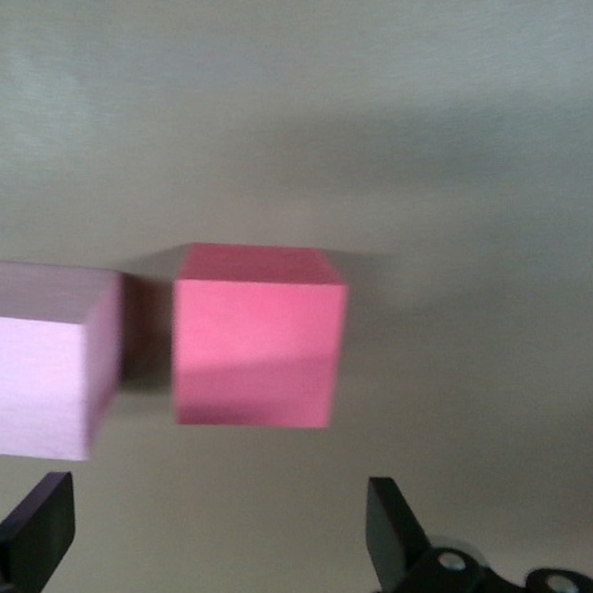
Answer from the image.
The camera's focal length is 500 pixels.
> From the tips of the fingers, how far forward along the approach axis is the pink cube in mm? Answer in a sentence.
Along the gripper's pointing direction, the pink cube lies ahead of the fingertips by 18 mm.
> For the pink cube, give the up-or-down offset from the gripper's boresight in the wrist image. I need it in mm. Answer in a sentence.
In the wrist camera image, the vertical offset of the pink cube from the gripper's pointing line is 43 mm up.
> Does the end effector need a leftward or rightward shift to align with the pink cube? Answer in a sentence.
In the photo, the pink cube is found to the left of the gripper.
